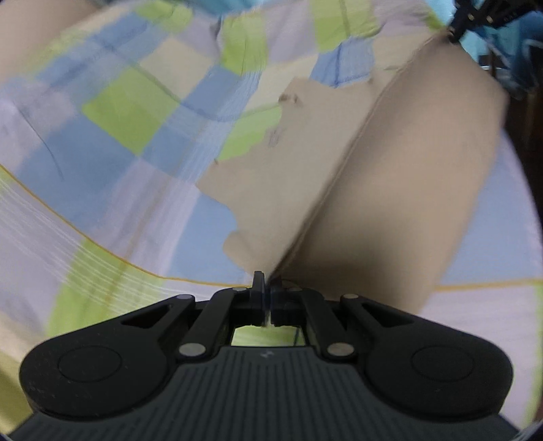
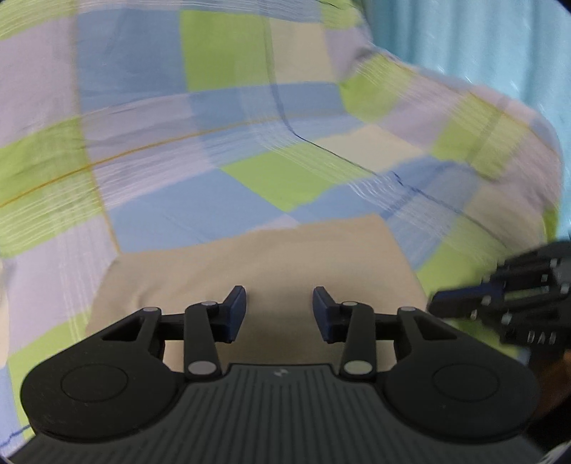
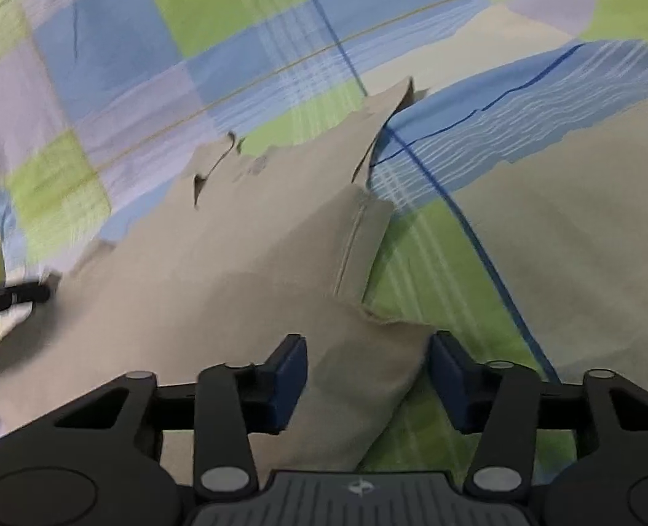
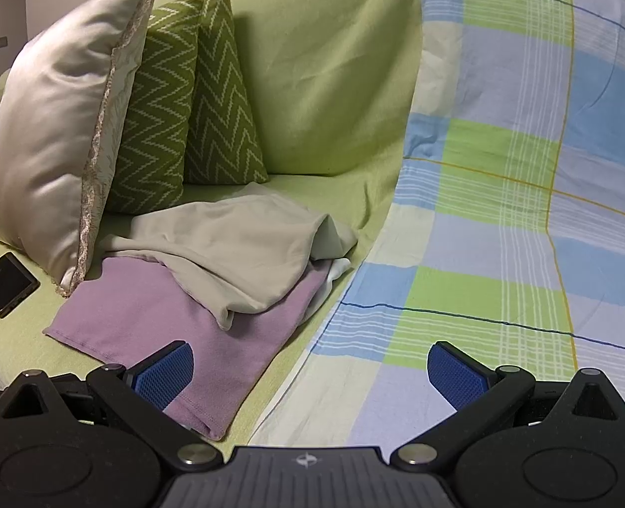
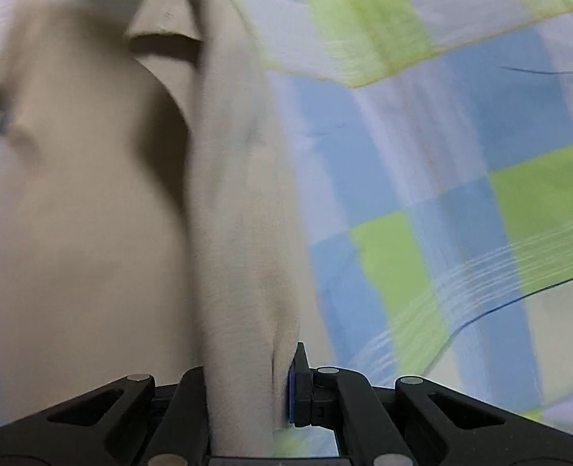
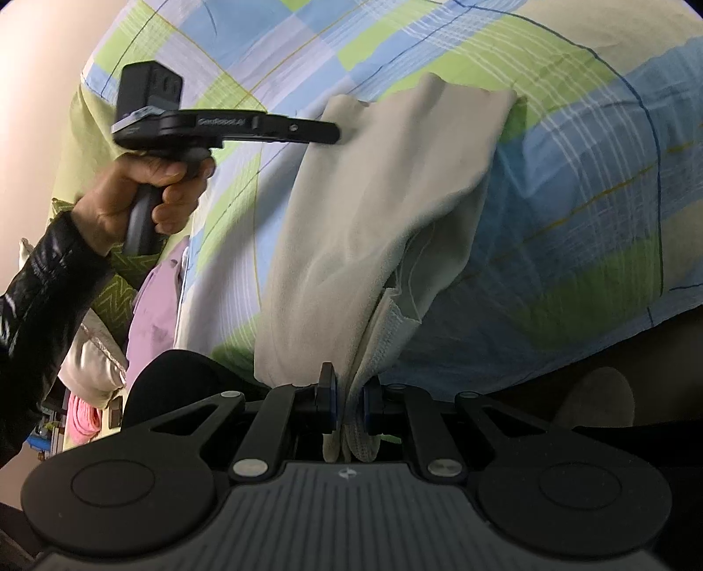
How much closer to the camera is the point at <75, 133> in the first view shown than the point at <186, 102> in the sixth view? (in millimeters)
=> 262 mm
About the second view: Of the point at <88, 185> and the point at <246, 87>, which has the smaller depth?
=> the point at <88, 185>
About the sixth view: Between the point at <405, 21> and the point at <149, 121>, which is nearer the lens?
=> the point at <149, 121>
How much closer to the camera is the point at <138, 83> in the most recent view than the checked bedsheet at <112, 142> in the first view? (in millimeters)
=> 149 mm
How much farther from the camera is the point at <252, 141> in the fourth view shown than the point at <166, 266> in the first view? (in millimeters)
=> 324 mm
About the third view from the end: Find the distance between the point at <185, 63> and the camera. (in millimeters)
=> 539 mm
